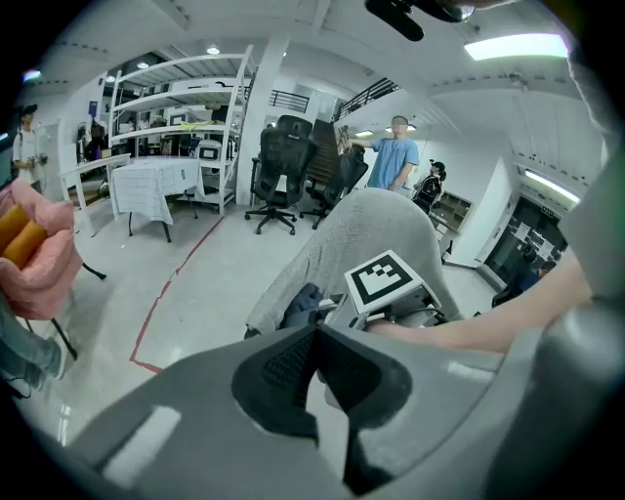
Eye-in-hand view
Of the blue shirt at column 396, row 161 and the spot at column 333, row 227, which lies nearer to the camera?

The spot at column 333, row 227

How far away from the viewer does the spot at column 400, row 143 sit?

~3.6ft

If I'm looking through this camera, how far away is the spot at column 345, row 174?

~5.3ft

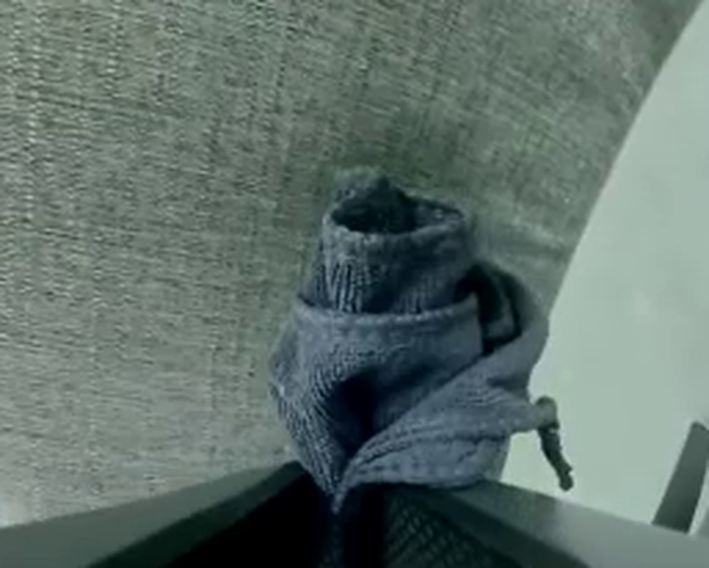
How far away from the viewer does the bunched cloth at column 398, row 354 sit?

~0.3ft

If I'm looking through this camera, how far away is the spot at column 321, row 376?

~0.3ft

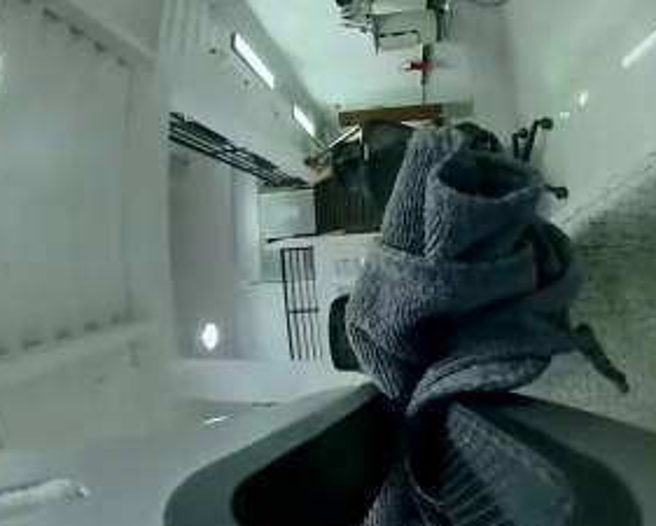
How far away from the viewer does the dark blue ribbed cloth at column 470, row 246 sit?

~0.3ft

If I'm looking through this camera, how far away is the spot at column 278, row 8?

~10.9ft

